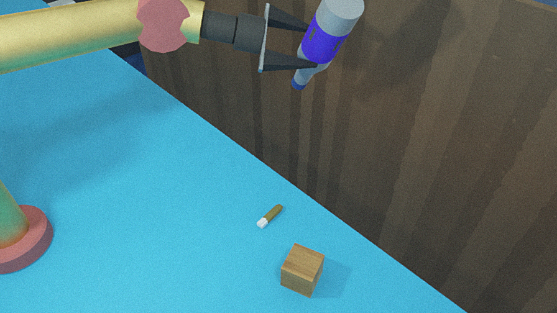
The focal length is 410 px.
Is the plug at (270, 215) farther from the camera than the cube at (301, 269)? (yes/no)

Yes.

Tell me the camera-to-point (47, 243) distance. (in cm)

Around 65.5 cm.

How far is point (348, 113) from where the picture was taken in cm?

Around 107.0 cm.

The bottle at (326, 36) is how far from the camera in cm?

Around 61.3 cm.

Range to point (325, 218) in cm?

Around 70.4 cm.

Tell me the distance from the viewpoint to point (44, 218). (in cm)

Around 66.1 cm.

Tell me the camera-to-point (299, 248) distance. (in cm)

Around 60.5 cm.

